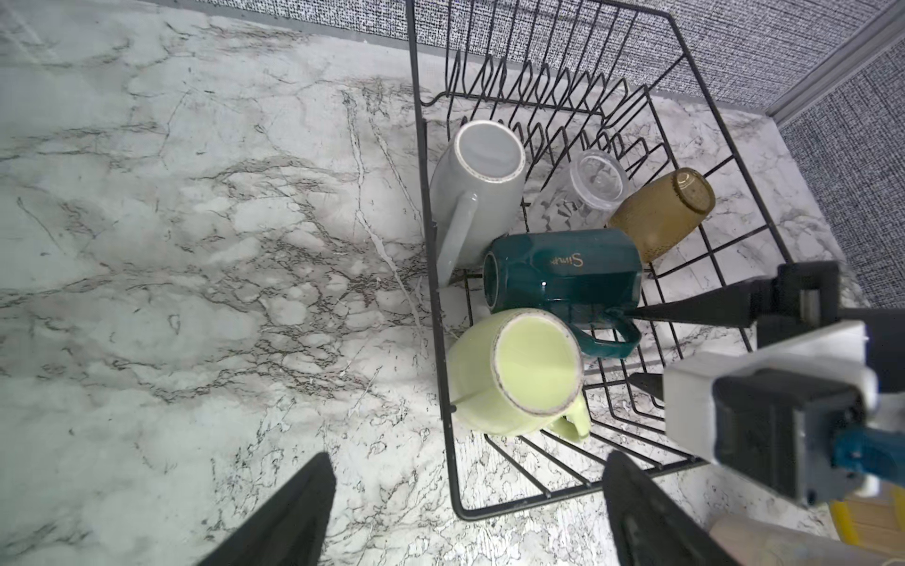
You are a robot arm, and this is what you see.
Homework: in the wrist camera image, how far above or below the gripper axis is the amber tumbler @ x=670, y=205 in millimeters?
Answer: 18 mm up
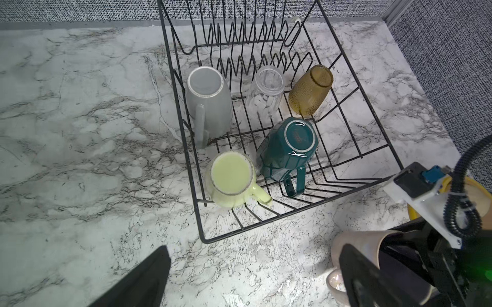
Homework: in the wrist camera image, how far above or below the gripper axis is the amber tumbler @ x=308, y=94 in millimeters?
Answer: 37 mm up
